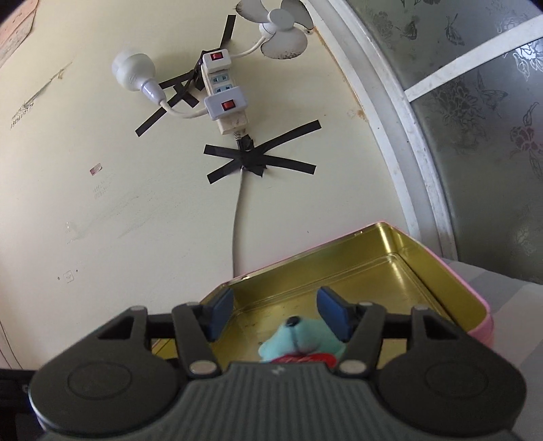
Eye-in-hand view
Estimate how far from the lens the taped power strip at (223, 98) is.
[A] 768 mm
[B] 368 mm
B
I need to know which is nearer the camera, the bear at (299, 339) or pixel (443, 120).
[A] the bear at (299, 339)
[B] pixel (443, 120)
A
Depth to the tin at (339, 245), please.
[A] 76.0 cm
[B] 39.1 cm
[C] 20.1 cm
B
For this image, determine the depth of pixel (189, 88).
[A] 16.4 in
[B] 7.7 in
A
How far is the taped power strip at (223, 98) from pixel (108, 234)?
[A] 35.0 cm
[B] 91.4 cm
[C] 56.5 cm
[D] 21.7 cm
A
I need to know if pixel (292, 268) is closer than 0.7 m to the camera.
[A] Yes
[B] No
A
